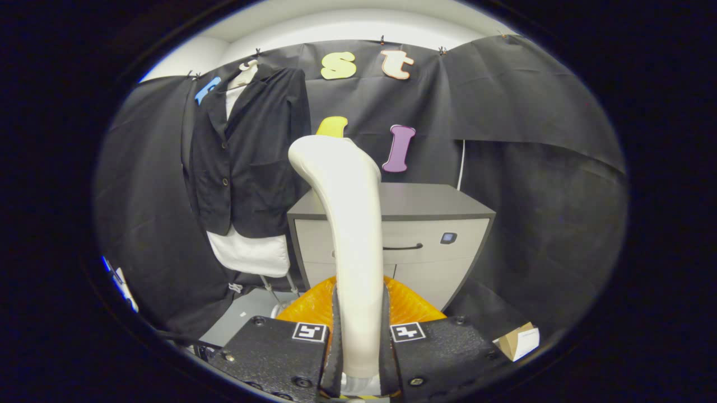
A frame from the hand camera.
Which sits further from the lens, the point at (215, 252) or the curved cream plastic garment steamer at (350, 224)?
Answer:
the point at (215, 252)
quick q: the grey drawer cabinet at (431, 224) farther from cam than the point at (437, 276)? Answer yes or no.
Answer:
no
What depth would a depth sensor at the camera report for the point at (386, 262)? No need to be exact.
Answer:
roughly 47 cm
Distance, the curved cream plastic garment steamer at (350, 224) to the grey drawer cabinet at (431, 224)? No need to be exact.
Answer:
roughly 36 cm
Report the depth value at the point at (411, 166). No need to be exact.
Answer:
roughly 103 cm
Check whether the distance from the camera to the point at (452, 173) exceeds 48 cm. Answer yes or no.
Answer:
yes
Which object lies further away from the lens, the point at (507, 172) or the point at (287, 225)?
Answer:
the point at (507, 172)
Tell me how far it is between the point at (386, 262) and the point at (507, 172). No need to be exact.
Answer:
roughly 73 cm
